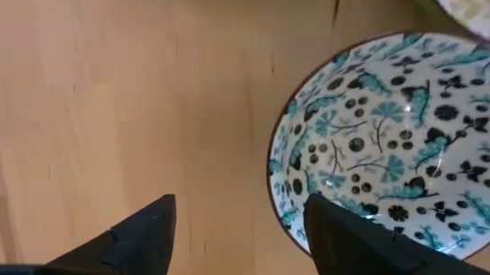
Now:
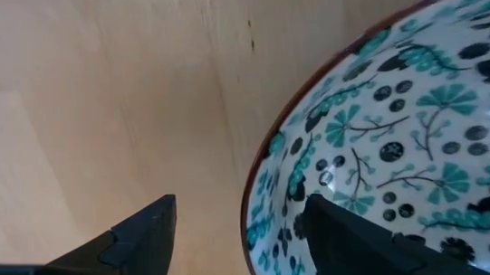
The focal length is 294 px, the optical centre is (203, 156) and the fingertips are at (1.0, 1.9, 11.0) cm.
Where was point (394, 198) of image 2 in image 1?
[358, 178]
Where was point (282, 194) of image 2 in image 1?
[286, 161]
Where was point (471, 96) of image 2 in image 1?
[400, 110]
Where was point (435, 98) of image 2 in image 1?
[381, 110]
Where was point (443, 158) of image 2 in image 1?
[388, 151]
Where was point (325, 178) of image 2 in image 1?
[314, 159]
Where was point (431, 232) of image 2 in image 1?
[382, 202]
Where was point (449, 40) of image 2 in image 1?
[383, 72]
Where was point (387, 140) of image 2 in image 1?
[353, 136]
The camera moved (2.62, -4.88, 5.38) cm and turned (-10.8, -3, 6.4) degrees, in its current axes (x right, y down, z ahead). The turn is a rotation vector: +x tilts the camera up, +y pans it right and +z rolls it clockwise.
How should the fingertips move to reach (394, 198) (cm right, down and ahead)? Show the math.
In image 1: (358, 178)
Lens distortion: small
Without the rotation = (358, 178) rotated by (10.8, 3, -6.4) degrees = (378, 103)
Parallax in y = 103 - 198 = -95 px
Pixels from centre = 103 - 156 = -53 px
Depth = (focal length * move down - pixels from centre * move ahead) / parallax = (294 * (-4.88) - (-53) * 5.38) / (-95) = (-1434.72 - (-285.14)) / (-95) = -1149.58 / (-95) = 12.1 cm
Right of the camera = (x - centre x) * depth / focal length = (394 - 203) * 12.1 / 294 = 7.9 cm
Down from the camera = (y - centre y) * depth / focal length = (198 - 156) * 12.1 / 294 = 1.7 cm
From the fingertips = (right, down, depth) - fingertips = (7.9, 1.7, 12.1) - (1.0, 1.9, 11.0) = (6.9, -0.2, 1.1) cm
Between the fingers? no
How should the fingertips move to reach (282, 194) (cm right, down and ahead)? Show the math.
In image 1: (286, 161)
Lens distortion: small
Without the rotation = (286, 161) rotated by (10.8, 3, -6.4) degrees = (301, 94)
Parallax in y = 94 - 194 = -100 px
Pixels from centre = 94 - 156 = -62 px
Depth = (focal length * move down - pixels from centre * move ahead) / parallax = (294 * (-4.88) - (-62) * 5.38) / (-100) = (-1434.72 - (-333.56)) / (-100) = -1101.16 / (-100) = 11.0 cm
Right of the camera = (x - centre x) * depth / focal length = (282 - 203) * 11.0 / 294 = 3.0 cm
Down from the camera = (y - centre y) * depth / focal length = (194 - 156) * 11.0 / 294 = 1.4 cm
From the fingertips = (right, down, depth) - fingertips = (3.0, 1.4, 11.0) - (1.0, 1.9, 11.0) = (2.0, -0.5, 0.0) cm
Between the fingers? yes
